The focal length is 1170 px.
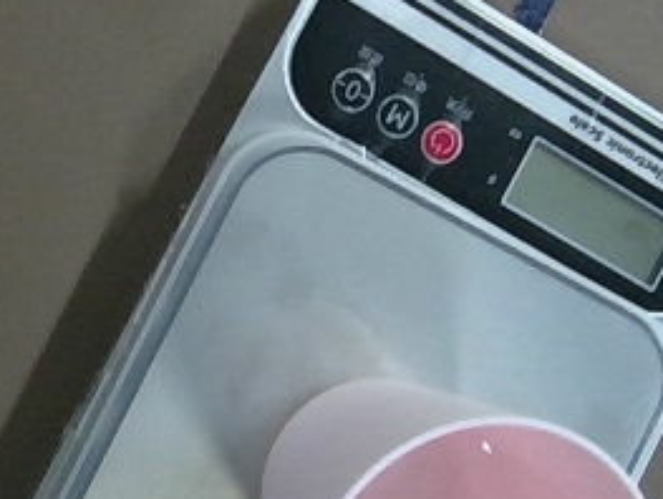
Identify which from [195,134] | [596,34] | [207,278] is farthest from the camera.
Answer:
[596,34]

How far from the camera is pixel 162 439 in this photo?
1.008ft

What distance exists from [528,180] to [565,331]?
0.043 m

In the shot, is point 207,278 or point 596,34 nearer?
point 207,278

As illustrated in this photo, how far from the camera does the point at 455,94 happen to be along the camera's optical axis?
1.067ft

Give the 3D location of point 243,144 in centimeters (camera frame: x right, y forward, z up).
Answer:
(-2.3, 30.3, 2.7)

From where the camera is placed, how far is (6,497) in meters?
0.327

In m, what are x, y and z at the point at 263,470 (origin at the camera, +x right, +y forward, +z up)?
(-0.018, 0.314, -0.058)

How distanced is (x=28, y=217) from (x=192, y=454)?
0.258 feet

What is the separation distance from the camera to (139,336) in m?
0.302

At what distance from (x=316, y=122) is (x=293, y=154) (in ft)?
0.057

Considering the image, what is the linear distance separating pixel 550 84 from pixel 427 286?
0.068m

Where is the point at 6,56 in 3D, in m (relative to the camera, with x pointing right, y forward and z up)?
(-0.089, 0.313, 0.052)

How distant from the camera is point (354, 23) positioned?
1.037ft

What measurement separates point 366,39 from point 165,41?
0.056 metres

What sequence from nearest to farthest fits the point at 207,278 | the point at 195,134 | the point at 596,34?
the point at 207,278 < the point at 195,134 < the point at 596,34

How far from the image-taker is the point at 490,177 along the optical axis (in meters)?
0.331

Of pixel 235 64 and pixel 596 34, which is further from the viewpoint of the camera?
pixel 596 34

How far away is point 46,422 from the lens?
1.073 feet

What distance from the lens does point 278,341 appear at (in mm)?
312

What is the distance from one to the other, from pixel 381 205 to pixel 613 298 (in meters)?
0.072

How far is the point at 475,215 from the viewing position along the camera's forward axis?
1.087ft

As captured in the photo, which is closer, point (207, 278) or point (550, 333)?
point (207, 278)
